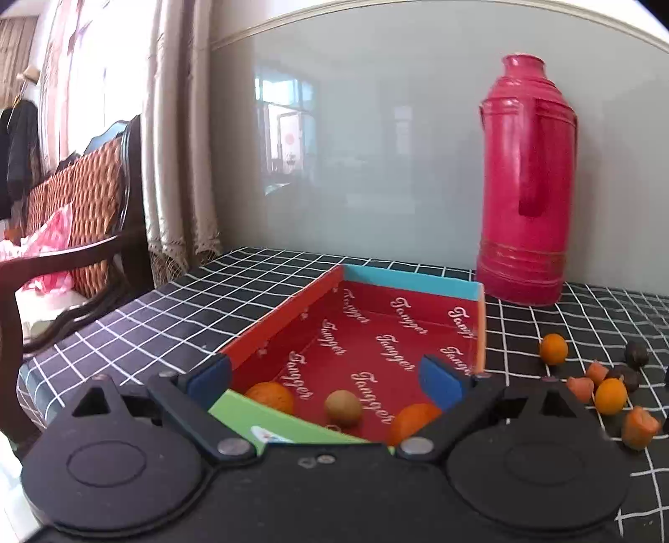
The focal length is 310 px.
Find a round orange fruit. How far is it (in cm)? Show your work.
Location: (272, 394)
Edges: (251, 386), (293, 402)
Apparent span = sqrt((293 - 251)^2 + (402 - 386)^2) = 45 px
Physical span ≈ 3.0 cm
Depth = focal length * physical span / apparent span = 310 * 3.0 / 45 = 20.7 cm
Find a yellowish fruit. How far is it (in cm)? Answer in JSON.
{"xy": [554, 349], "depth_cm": 23.5}
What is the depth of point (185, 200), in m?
0.629
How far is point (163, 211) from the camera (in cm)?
59.5
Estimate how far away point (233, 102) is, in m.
0.620
